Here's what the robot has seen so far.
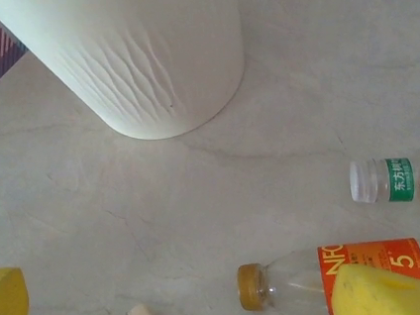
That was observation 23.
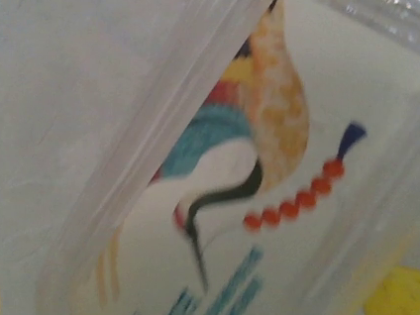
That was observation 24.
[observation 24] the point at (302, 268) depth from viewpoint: 0.067 m
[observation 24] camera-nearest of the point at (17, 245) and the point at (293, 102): the point at (293, 102)
